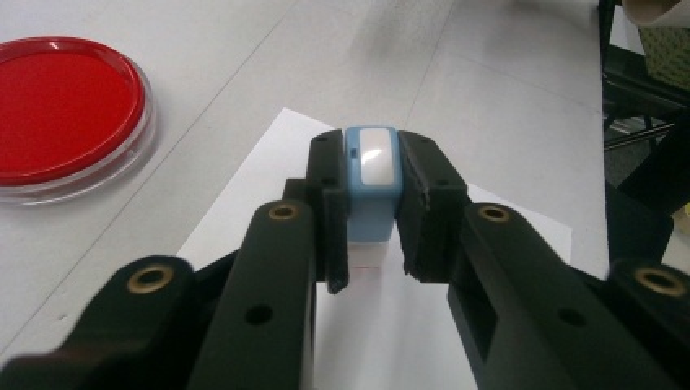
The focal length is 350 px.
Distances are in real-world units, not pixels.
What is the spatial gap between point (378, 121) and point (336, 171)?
0.099 m

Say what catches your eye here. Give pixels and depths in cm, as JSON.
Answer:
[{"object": "small stamp", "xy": [371, 184], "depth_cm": 9.8}]

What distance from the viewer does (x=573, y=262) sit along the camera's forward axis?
158mm

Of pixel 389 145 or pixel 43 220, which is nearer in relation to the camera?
pixel 389 145

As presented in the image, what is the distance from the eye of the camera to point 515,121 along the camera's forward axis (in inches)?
7.79

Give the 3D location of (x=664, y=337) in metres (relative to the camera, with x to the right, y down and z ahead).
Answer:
(0.047, 0.021, 0.052)

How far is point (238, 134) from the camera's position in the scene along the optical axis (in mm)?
165

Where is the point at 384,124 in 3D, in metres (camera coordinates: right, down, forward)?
(0.020, -0.037, 0.182)

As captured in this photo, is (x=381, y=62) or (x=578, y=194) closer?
(x=578, y=194)

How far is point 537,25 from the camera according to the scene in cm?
24.9

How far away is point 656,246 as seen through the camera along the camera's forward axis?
0.305 meters

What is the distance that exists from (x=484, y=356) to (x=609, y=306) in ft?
0.080

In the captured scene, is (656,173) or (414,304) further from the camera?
(656,173)

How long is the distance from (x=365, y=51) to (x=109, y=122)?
13.7 centimetres

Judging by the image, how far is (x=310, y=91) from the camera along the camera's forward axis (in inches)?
7.28

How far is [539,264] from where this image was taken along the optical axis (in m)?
0.063

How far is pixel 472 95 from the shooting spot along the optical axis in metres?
0.203

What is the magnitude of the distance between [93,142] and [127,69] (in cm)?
3.9
